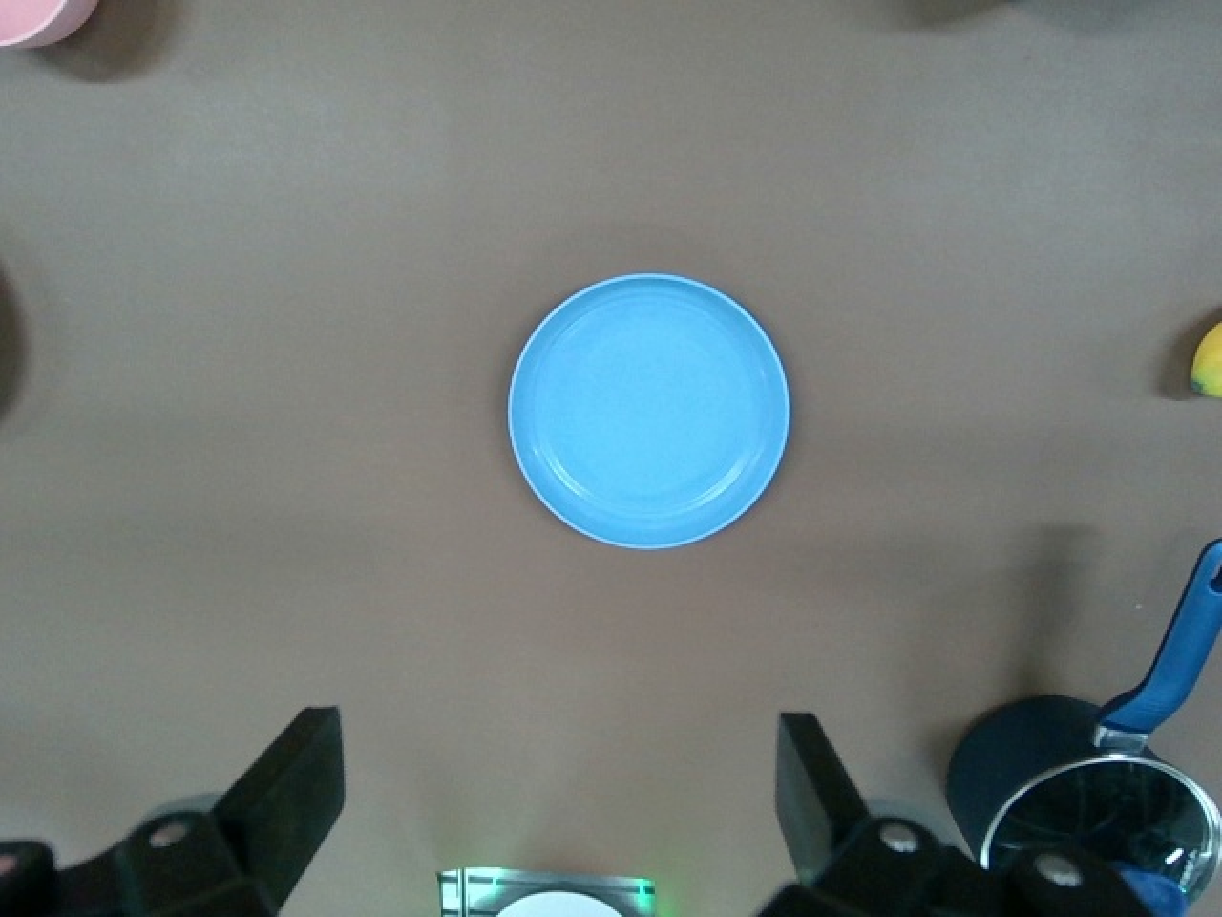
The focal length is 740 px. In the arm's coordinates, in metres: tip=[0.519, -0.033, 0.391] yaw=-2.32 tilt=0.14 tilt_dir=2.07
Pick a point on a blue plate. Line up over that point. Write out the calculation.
Blue plate: pixel (646, 392)
Where the gripper would land: (618, 413)
Gap right in the image ≈ 0.020 m
Gap up in the image ≈ 0.015 m
Image right, in the arm's axes = (cos(yaw), sin(yaw)) = (cos(-2.32), sin(-2.32)) = (-0.681, -0.732)
Image up, in the arm's axes = (-sin(yaw), cos(yaw)) = (0.732, -0.681)
Move = gap right · image right + gap up · image up = 0.020 · (-0.681, -0.732) + 0.015 · (0.732, -0.681) = (-0.003, -0.025) m
Target = tip + move = (0.519, -0.033) + (-0.003, -0.025) = (0.516, -0.058) m
Length of the move = √((-0.003)² + (-0.025)²) = 0.025 m
Lined up already (within 0.02 m)? 0.025 ≥ 0.02, so no
